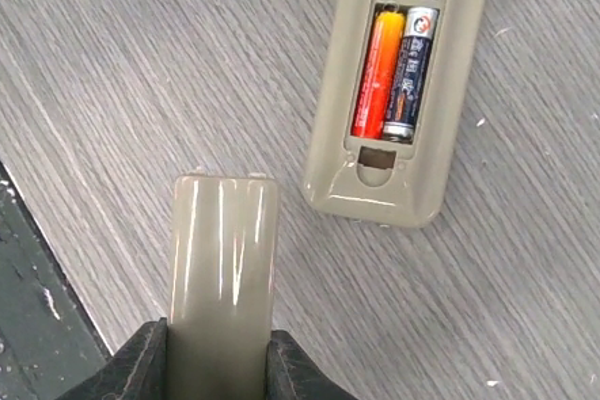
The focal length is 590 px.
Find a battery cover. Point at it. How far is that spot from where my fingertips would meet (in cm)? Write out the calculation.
Where the fingertips would meet: at (215, 339), depth ≈ 14.9 cm
Battery cover: at (224, 273), depth ≈ 13.2 cm
Ahead = object depth - fingertip depth = 13.2 - 14.9 = -1.7 cm
Right of the fingertips ≈ 0.2 cm
Down from the fingertips ≈ -1.7 cm
Distance = √(ahead² + right² + down²) = √((-1.7)² + 0.2² + (-1.7)²) = 2.4 cm
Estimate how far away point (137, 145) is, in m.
0.243
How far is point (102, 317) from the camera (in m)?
0.252
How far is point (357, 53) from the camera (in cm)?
19.8
